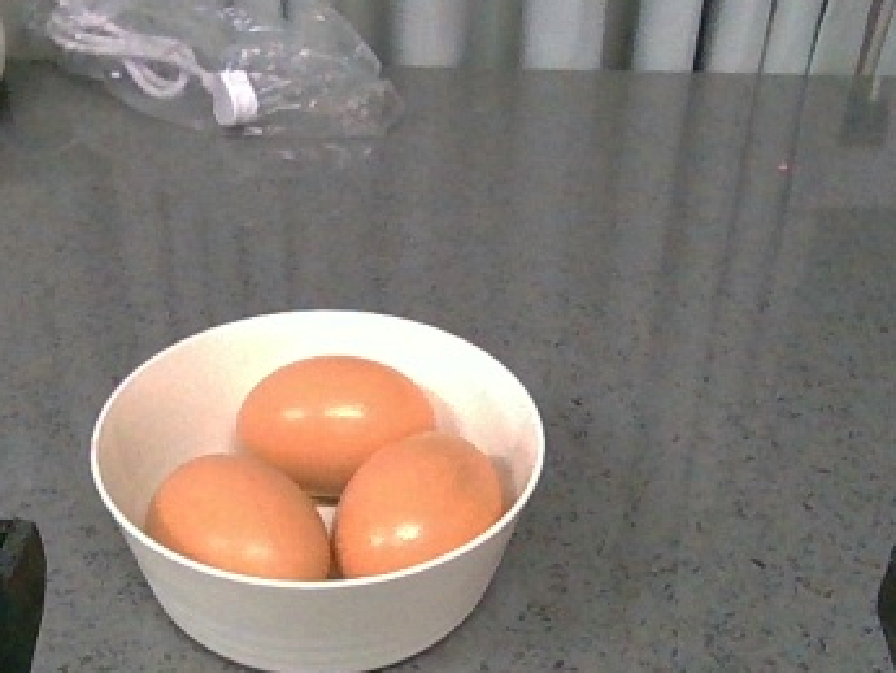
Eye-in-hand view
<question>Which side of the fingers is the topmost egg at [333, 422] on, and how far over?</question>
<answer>Measured left/right from the fingertips, the topmost egg at [333, 422] sits 0.7 in left.</answer>
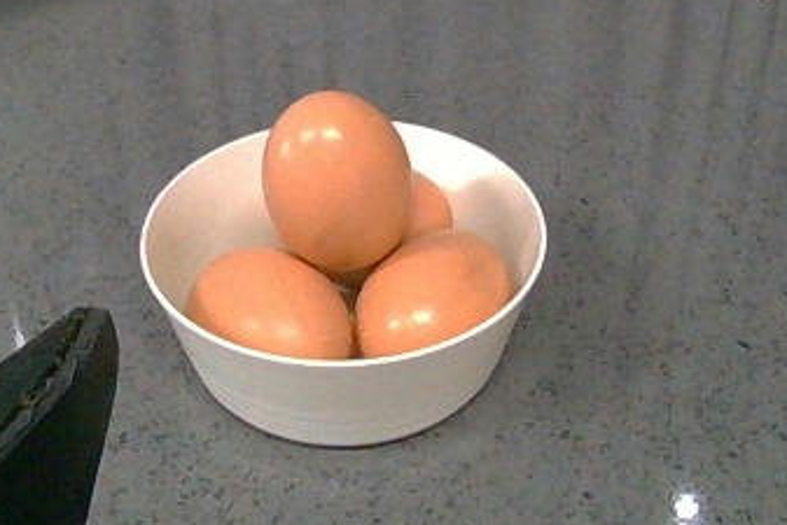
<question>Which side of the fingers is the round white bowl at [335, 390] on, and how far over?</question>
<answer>Measured left/right from the fingertips, the round white bowl at [335, 390] sits 1.0 in left.</answer>
